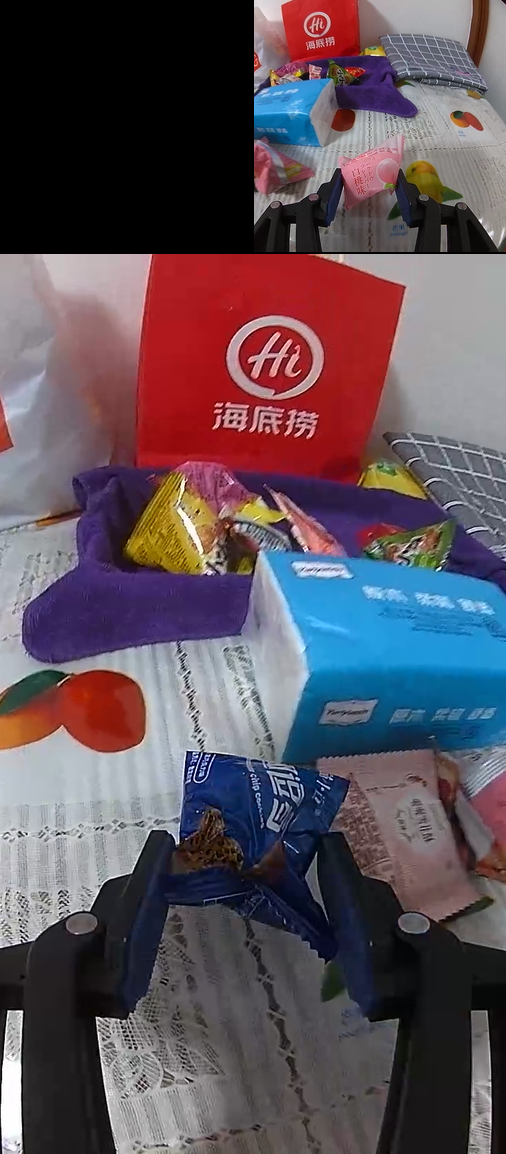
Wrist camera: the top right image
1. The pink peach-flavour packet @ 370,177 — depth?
approx. 0.09 m
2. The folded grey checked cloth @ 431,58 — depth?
approx. 0.35 m
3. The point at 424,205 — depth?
approx. 0.06 m
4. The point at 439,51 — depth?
approx. 0.37 m
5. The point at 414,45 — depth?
approx. 0.37 m
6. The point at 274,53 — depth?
approx. 0.28 m
